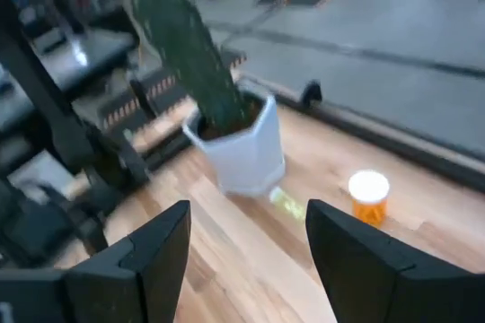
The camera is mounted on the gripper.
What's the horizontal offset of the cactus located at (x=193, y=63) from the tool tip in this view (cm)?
4.7 cm left.
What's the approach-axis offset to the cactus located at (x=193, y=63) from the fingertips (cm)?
Roughly 26.9 cm.
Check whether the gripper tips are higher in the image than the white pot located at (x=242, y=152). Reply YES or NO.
NO.
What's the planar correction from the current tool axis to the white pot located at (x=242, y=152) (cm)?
1.5 cm right, 7.9 cm down.
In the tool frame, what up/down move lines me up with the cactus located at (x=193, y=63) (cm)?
4.5 cm up.
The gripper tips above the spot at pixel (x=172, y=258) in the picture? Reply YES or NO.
YES.
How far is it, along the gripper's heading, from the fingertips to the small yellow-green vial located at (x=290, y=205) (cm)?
Roughly 30.5 cm.
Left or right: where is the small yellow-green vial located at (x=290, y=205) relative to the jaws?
Right.
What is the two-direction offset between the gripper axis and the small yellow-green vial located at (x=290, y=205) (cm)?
9.2 cm right, 16.6 cm down.
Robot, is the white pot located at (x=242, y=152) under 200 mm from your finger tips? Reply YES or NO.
NO.
